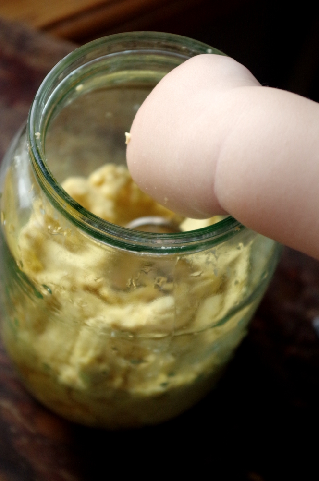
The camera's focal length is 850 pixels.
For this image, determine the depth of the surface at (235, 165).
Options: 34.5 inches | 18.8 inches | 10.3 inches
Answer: 10.3 inches
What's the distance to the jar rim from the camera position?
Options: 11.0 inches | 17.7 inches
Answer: 11.0 inches
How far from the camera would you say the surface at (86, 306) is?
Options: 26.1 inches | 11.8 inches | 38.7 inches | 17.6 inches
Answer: 11.8 inches
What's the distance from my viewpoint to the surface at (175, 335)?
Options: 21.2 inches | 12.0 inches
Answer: 12.0 inches
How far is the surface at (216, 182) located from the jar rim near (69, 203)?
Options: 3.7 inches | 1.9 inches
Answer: 1.9 inches
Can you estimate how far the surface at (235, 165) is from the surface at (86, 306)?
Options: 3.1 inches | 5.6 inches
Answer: 3.1 inches
